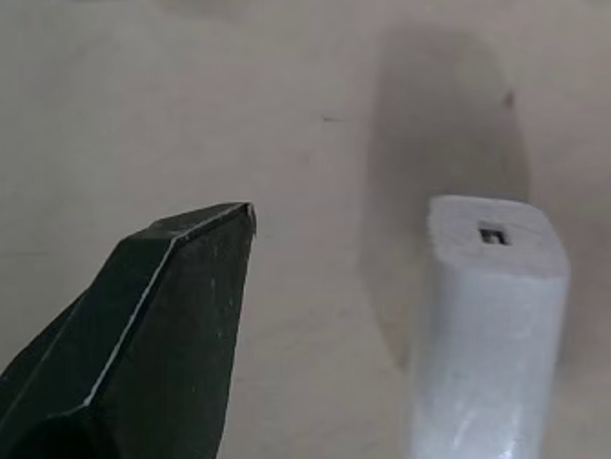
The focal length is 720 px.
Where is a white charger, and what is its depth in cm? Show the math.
Position in the image: (484, 359)
Edge pixels: (411, 360), (551, 377)
Span in the image = sqrt((551 - 411)^2 + (377 - 360)^2) = 141 px
Real span ≈ 2.6 cm
Depth = focal length * real span / span in the image = 720 * 2.6 / 141 = 13.3 cm
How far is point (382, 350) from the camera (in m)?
0.160
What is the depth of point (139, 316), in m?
0.066
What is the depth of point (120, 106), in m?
0.145
